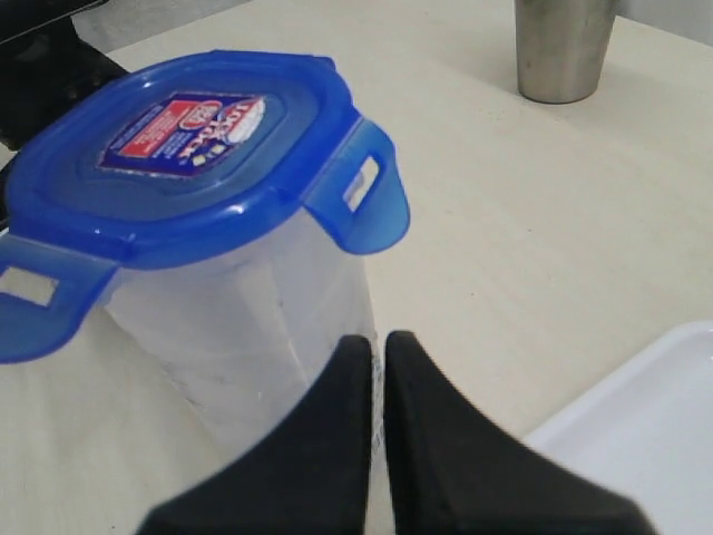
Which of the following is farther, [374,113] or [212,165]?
[374,113]

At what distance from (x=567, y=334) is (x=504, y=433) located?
231mm

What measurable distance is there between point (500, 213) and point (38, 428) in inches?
11.65

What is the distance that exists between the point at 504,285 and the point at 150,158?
0.228 m

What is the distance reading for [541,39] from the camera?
413mm

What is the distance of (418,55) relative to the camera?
542mm

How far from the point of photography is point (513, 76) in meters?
0.485

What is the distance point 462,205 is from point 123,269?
0.280 meters

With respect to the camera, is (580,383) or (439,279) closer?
(580,383)

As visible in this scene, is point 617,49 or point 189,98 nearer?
point 189,98

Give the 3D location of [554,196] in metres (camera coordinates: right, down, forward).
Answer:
(0.131, -0.032, 0.364)

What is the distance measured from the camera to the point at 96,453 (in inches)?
10.94

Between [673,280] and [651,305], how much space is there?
0.079 feet

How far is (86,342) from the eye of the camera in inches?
13.11

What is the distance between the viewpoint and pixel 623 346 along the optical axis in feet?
0.913

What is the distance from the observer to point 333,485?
0.198ft

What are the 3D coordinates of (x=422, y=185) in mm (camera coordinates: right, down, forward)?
(48, -42, 393)

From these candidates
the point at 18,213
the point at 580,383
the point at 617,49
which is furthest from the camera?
the point at 617,49

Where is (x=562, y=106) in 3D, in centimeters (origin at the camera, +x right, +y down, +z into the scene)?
(16.4, -11.0, 44.0)

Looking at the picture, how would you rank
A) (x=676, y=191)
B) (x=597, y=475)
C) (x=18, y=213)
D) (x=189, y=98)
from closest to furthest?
(x=18, y=213), (x=189, y=98), (x=597, y=475), (x=676, y=191)

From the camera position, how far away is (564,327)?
29.1 centimetres

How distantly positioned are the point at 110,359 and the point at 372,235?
0.239 metres

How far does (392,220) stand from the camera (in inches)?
5.87
